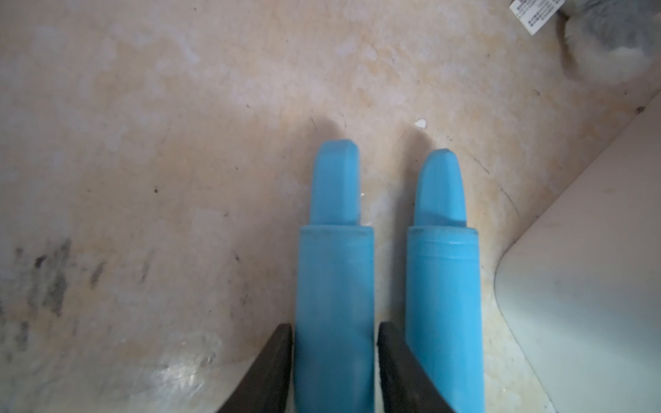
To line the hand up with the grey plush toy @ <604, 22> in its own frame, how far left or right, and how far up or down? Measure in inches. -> You'd move 6.6 in right and 4.6 in up.
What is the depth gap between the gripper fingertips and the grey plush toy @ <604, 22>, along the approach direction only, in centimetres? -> 11.3 cm from the fingertips.
